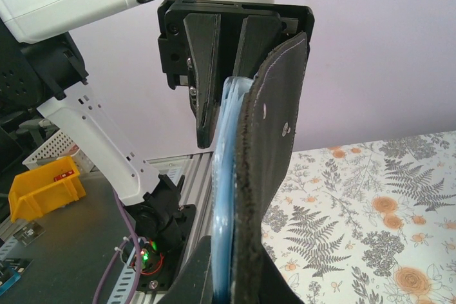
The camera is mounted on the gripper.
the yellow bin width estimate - 19 cm.
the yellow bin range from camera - 68 cm.
